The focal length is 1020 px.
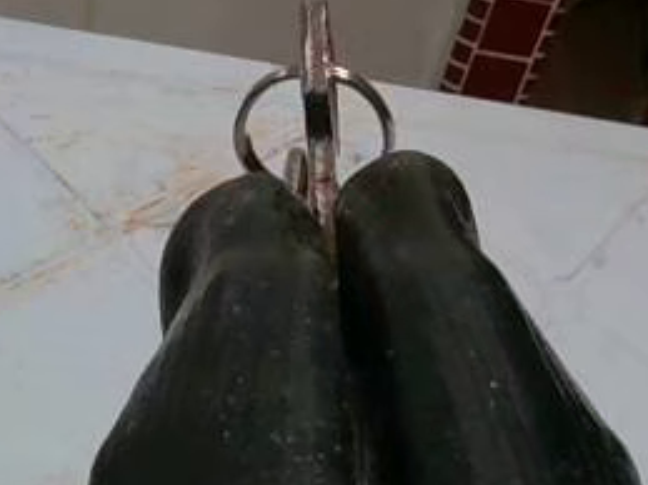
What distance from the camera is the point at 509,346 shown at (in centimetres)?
7.0

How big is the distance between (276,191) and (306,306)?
23 millimetres

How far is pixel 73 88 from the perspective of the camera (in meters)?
0.363

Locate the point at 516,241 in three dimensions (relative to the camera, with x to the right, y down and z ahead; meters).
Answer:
(0.065, -0.001, 0.351)

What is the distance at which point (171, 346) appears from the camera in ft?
0.231

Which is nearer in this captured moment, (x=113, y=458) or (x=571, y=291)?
(x=113, y=458)

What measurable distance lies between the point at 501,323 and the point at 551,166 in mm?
337

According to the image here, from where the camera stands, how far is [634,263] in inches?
14.06

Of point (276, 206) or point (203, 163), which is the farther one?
point (203, 163)

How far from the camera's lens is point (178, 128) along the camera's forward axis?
35.6 cm

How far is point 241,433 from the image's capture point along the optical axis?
6.1cm

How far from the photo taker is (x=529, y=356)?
0.070m

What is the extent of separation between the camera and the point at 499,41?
800 mm

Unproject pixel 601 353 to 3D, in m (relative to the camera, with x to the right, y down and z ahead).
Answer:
(0.083, 0.033, 0.313)

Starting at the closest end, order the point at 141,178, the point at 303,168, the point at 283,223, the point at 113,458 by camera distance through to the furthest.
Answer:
the point at 113,458 < the point at 283,223 < the point at 303,168 < the point at 141,178

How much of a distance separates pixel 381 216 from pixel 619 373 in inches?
9.40

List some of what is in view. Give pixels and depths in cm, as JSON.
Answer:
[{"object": "keys", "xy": [318, 103], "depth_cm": 11.7}]
